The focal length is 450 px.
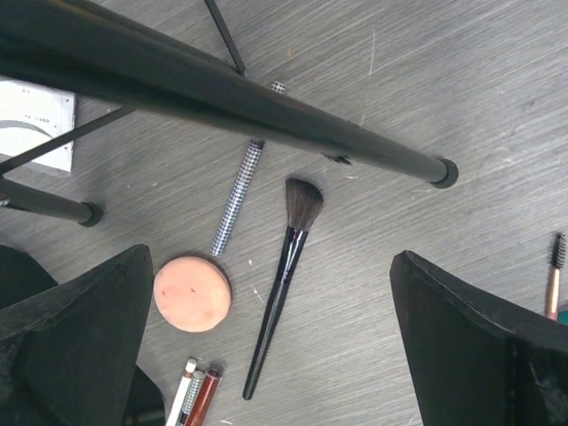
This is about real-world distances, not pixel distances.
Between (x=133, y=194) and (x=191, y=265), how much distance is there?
0.070 m

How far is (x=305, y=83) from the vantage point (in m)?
0.296

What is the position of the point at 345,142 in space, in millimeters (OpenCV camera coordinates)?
(20, -23, 142)

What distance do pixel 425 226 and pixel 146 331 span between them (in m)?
0.229

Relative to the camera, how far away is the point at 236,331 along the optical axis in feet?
1.114

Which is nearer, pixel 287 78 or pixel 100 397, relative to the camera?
pixel 100 397

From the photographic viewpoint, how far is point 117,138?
0.327 meters

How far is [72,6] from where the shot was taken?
2.48 inches

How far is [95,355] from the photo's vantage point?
4.07 inches

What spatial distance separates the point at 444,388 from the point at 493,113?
224mm

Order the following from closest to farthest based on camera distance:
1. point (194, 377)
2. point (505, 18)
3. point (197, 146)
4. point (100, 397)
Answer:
point (100, 397), point (505, 18), point (197, 146), point (194, 377)

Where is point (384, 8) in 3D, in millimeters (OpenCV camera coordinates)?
(63, -129, 278)

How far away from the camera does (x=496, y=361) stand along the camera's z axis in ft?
0.262

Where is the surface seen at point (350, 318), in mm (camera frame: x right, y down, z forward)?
(48, 76, 322)

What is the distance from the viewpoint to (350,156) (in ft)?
0.501

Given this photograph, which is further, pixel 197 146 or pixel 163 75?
pixel 197 146

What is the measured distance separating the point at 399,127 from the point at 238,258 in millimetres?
145

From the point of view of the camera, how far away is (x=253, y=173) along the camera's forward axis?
0.314 m

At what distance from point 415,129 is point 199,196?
0.515ft

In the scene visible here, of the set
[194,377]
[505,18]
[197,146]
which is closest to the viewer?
[505,18]

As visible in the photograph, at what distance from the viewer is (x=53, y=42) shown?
6.1 cm

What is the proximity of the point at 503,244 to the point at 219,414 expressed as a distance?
250mm

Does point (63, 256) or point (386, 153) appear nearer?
point (386, 153)
